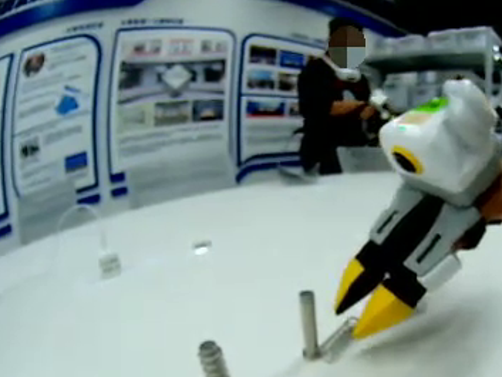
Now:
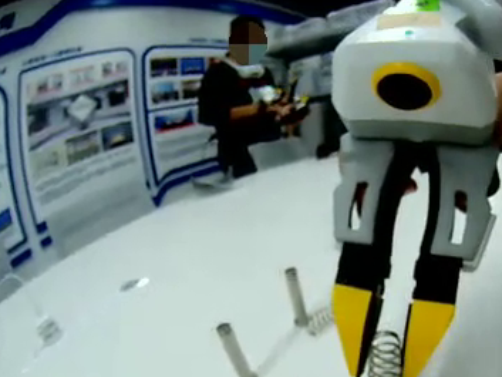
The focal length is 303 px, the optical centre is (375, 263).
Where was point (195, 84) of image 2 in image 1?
[292, 78]
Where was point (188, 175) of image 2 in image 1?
[276, 163]
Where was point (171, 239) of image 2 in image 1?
[250, 215]
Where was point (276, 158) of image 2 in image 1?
[364, 164]
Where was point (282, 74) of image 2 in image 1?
[377, 84]
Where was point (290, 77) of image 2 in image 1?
[385, 89]
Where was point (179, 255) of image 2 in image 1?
[258, 230]
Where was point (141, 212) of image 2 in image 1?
[221, 186]
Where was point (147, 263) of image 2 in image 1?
[223, 231]
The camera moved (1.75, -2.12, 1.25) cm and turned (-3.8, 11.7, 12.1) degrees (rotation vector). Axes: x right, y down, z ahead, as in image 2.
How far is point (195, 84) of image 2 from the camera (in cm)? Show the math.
Match in image 1: (292, 78)
Lens distortion: too large to triangulate
Depth ~ 179.3 cm
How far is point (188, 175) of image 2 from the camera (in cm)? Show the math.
Match in image 1: (276, 163)
Lens distortion: too large to triangulate
Depth ~ 197.2 cm
